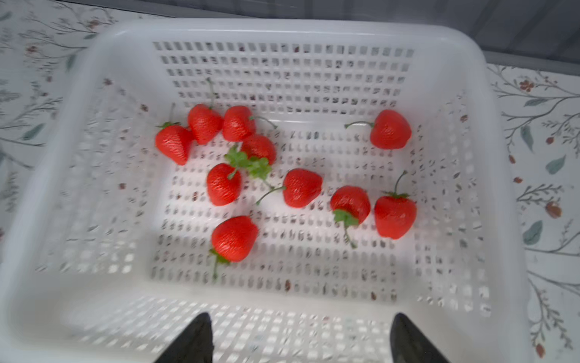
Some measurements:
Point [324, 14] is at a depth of 35.8 centimetres.
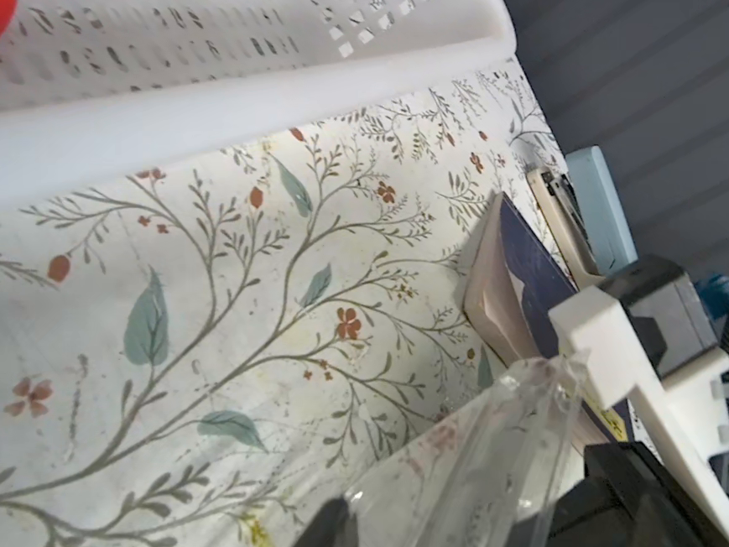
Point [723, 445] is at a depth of 17.6 centimetres.
